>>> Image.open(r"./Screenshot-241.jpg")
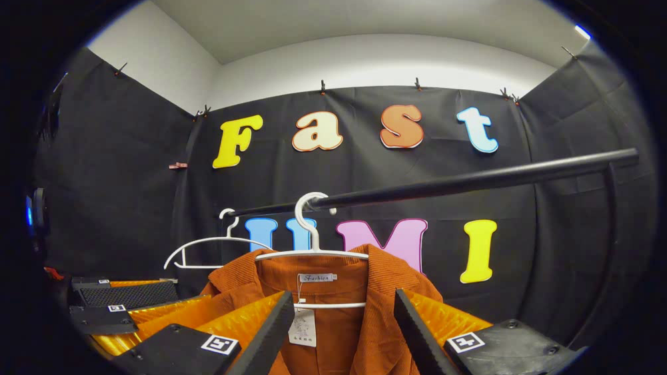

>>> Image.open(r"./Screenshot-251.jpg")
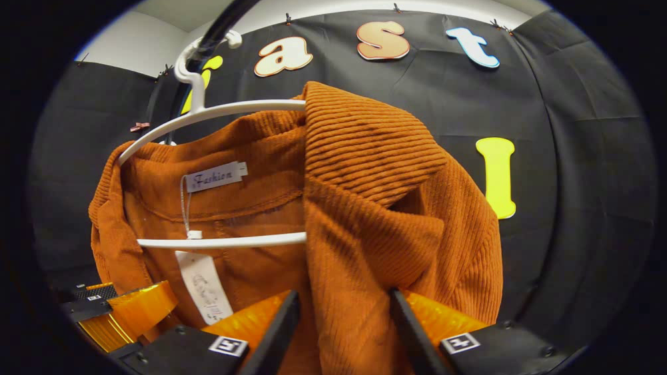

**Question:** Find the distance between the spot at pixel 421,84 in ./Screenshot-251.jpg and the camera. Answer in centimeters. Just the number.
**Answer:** 57.9

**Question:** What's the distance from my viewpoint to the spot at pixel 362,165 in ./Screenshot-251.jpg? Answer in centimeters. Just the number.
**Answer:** 9.7

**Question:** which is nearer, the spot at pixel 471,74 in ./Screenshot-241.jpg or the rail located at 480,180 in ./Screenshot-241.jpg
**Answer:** rail located at 480,180 in ./Screenshot-241.jpg

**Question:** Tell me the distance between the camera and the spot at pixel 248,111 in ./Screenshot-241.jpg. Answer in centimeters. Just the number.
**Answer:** 104.2

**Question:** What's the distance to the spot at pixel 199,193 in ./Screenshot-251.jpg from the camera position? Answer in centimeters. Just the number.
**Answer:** 13.3

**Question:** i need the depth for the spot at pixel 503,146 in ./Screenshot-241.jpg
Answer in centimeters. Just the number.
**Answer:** 77.1

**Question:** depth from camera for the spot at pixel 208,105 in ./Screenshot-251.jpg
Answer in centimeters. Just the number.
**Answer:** 68.9

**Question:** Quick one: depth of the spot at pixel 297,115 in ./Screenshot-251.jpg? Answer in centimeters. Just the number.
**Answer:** 13.1

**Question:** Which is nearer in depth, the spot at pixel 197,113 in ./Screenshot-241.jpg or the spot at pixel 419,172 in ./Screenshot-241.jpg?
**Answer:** spot at pixel 419,172 in ./Screenshot-241.jpg

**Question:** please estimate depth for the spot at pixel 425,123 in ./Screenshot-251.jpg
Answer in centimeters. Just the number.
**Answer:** 57.9

